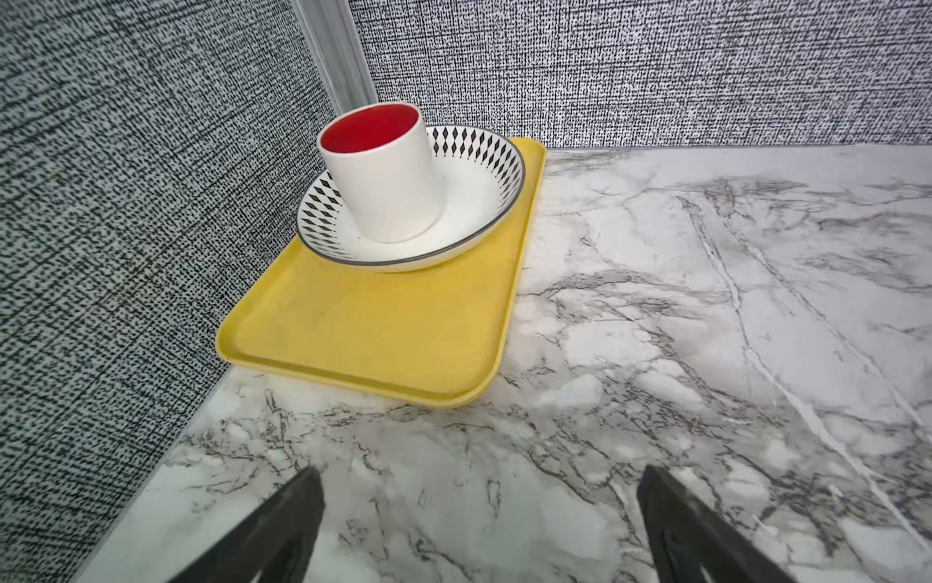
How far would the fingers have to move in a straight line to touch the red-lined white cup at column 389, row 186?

20.4 cm

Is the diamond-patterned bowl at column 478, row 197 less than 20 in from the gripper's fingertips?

yes

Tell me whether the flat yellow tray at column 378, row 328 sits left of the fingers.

yes

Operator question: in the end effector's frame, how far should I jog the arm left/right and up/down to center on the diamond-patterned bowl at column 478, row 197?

right: 0.3 cm; up: 2.8 cm

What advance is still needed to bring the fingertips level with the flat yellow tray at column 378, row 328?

13.9 cm

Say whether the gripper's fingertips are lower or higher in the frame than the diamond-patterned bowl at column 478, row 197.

lower

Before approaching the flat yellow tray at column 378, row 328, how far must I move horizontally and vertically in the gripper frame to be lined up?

left: 7.1 cm; down: 3.8 cm

